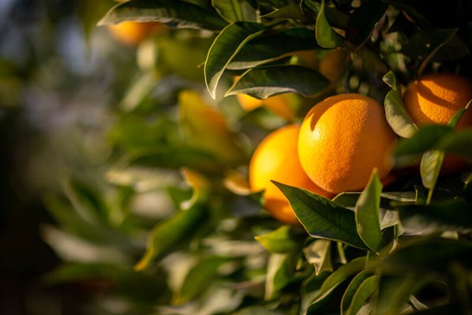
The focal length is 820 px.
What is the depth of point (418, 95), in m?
0.595
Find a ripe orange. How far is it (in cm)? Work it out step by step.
Location: (279, 170)
Endpoints: (276, 130), (284, 222)
Apparent span = sqrt((284 - 276)^2 + (222 - 130)^2) = 92 px
Physical span ≈ 7.4 cm
Distance from the camera = focal length * physical span / apparent span = 820 * 7.4 / 92 = 66.0 cm
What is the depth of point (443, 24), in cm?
60.5
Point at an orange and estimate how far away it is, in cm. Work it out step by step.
Location: (345, 142)
Endpoints: (319, 185), (372, 99)
Apparent span = sqrt((372 - 319)^2 + (185 - 99)^2) = 101 px
Physical span ≈ 7.3 cm
Distance from the camera = focal length * physical span / apparent span = 820 * 7.3 / 101 = 59.3 cm
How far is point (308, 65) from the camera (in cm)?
65.4
